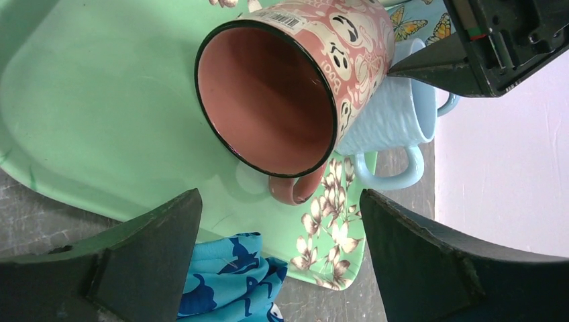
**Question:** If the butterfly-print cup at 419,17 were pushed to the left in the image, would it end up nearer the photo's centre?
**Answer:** Yes.

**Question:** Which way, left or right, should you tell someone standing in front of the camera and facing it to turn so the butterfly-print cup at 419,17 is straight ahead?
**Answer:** Left.

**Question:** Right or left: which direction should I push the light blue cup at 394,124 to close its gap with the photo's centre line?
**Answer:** Left.

